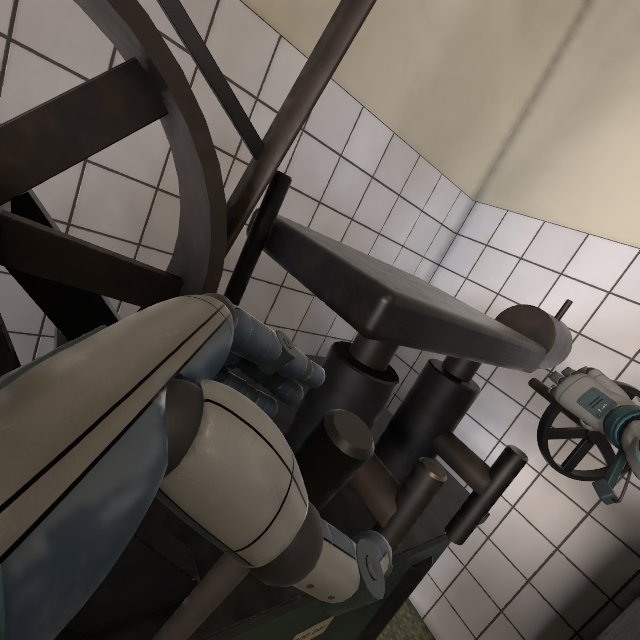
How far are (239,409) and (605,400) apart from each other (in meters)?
0.612

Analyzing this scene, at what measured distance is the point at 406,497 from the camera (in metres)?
0.405

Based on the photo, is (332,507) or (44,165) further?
(332,507)

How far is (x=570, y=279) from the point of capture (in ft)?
3.871

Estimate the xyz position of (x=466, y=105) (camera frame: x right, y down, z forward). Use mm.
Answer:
(516, -755, 1240)

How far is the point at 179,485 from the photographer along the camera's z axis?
0.074m

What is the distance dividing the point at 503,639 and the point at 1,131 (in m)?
1.709

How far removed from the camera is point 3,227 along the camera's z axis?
347 millimetres

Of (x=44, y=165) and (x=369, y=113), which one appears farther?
(x=369, y=113)

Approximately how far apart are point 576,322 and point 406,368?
2.184 ft

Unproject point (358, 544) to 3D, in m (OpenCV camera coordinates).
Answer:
(0.012, 0.072, 0.113)

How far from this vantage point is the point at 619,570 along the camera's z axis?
0.973 metres

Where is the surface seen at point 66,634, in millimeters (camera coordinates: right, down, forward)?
(-228, 283, 316)

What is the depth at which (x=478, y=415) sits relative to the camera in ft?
4.346

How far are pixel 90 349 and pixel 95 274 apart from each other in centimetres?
40.2

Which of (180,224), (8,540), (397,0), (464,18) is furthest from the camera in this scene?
(464,18)

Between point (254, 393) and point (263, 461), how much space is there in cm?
11.3

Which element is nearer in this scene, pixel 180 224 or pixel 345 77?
pixel 180 224

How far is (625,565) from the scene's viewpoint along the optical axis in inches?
38.03

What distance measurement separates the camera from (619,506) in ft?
3.265

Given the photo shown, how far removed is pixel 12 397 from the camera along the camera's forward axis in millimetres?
58

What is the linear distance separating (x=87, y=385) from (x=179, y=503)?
0.108ft

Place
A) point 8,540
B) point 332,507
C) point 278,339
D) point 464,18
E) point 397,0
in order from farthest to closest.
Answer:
1. point 464,18
2. point 397,0
3. point 332,507
4. point 278,339
5. point 8,540
